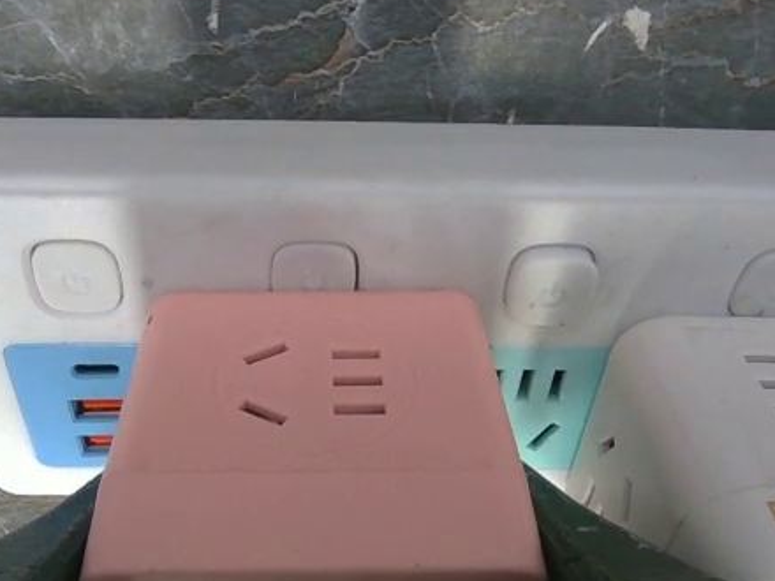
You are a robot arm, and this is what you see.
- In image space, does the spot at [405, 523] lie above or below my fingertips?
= below
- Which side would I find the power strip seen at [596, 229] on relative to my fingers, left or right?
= right
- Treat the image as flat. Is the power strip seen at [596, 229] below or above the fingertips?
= above
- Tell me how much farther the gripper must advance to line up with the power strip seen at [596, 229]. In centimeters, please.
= 1.8
